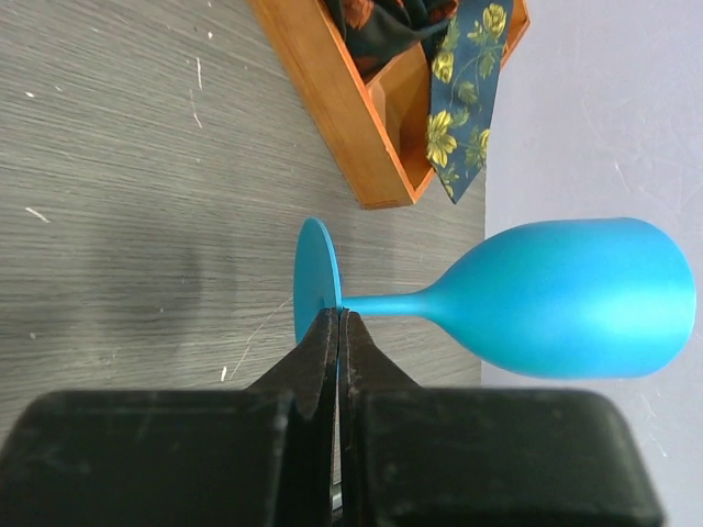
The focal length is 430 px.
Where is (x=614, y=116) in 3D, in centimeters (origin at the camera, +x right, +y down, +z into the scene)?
(30.9, -17.4, 49.1)

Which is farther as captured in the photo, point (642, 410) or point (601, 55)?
point (601, 55)

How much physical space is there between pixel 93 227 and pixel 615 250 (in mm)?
232

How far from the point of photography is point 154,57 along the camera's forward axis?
21.9cm

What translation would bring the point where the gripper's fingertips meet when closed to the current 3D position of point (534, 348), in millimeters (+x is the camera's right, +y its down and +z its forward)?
(79, 15, 25)

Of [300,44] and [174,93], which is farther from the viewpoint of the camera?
[300,44]

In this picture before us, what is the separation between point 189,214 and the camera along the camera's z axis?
9.22 inches

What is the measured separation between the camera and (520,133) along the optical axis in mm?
560

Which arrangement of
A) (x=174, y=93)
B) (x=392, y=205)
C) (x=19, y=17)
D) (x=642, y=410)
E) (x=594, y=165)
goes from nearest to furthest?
(x=19, y=17) < (x=174, y=93) < (x=392, y=205) < (x=642, y=410) < (x=594, y=165)

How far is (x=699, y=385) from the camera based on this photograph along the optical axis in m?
0.43

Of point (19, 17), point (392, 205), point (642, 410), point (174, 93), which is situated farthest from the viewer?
point (642, 410)

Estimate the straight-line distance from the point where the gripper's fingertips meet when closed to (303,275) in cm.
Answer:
4.9

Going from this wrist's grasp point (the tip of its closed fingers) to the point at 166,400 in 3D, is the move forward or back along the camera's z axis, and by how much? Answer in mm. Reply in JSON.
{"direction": "back", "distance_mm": 115}

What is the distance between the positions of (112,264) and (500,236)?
18.5 centimetres

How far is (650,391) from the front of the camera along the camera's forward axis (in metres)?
0.46

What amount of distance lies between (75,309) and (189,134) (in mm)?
107

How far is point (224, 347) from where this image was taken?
25.1cm

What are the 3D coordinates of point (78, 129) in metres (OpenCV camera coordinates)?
(-0.121, -0.063, 0.193)

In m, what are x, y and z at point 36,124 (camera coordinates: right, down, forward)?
(-0.131, -0.061, 0.182)

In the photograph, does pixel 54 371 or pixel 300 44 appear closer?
pixel 54 371

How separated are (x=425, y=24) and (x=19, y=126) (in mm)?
227

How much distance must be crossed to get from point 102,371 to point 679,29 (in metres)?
0.61

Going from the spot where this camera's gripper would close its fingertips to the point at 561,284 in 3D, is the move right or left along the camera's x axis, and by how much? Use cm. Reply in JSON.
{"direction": "right", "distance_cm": 9.0}

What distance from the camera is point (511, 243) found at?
19.4cm

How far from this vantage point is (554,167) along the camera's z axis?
53.2cm

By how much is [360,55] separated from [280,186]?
96 millimetres

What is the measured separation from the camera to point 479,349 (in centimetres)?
18.7
